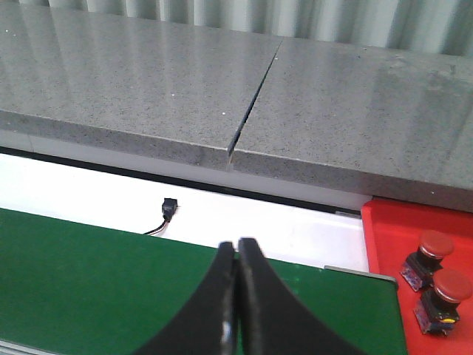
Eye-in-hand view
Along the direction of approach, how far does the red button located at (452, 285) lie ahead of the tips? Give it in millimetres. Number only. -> 218
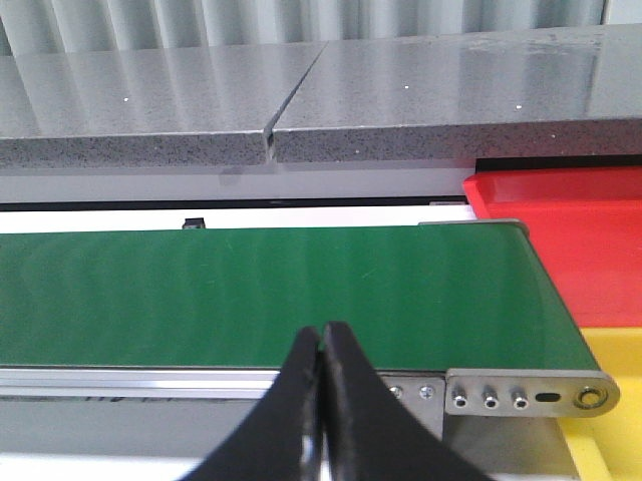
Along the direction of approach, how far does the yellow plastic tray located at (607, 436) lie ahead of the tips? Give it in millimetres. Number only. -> 131
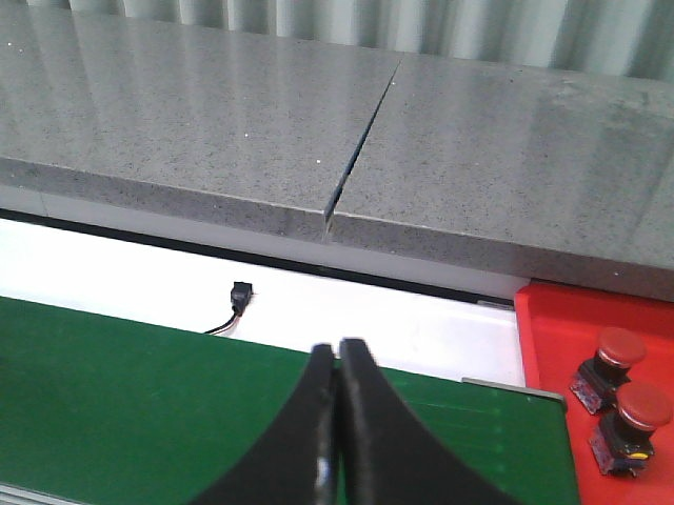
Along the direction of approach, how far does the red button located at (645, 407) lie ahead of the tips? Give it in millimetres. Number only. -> 217
